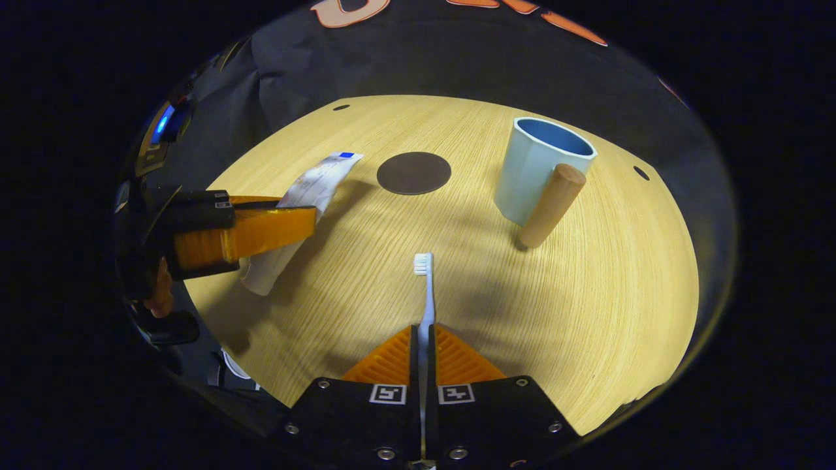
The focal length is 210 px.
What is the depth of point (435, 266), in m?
0.173
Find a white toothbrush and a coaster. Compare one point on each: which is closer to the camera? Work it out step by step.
White toothbrush: pixel (430, 307), depth: about 14.9 cm
Coaster: pixel (413, 173), depth: about 24.4 cm
Compare the depths: 14.9 < 24.4
Closer: white toothbrush
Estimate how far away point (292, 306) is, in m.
0.156
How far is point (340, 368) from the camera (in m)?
0.128
